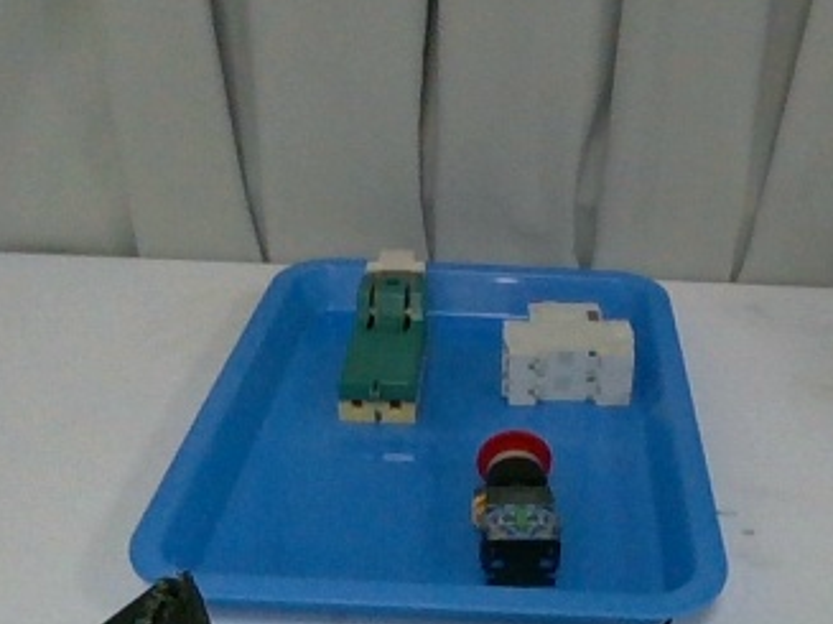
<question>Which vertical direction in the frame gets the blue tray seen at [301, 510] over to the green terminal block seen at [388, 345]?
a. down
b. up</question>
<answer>b.</answer>
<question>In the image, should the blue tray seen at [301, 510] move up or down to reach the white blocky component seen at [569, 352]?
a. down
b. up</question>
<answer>b.</answer>
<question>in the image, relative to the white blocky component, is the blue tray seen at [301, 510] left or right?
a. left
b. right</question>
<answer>a.</answer>
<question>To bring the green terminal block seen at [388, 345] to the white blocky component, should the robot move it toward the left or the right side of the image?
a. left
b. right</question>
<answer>b.</answer>
